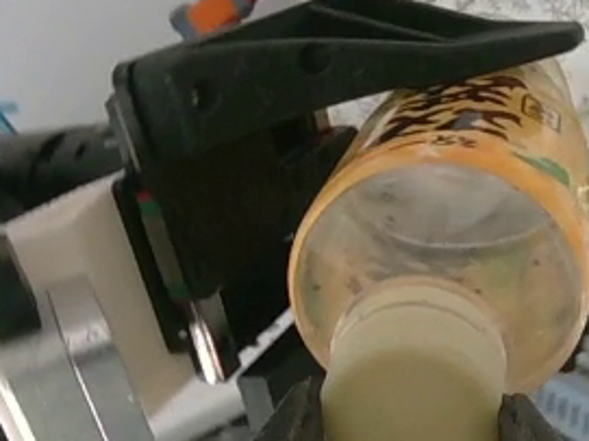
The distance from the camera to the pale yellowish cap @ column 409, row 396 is 13.4 cm.
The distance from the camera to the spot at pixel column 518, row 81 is 22.9 cm.
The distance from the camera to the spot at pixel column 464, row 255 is 17.1 cm.
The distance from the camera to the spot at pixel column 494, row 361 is 13.8 cm.
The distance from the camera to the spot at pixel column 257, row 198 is 27.4 cm.
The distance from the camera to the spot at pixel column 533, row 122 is 19.9 cm.
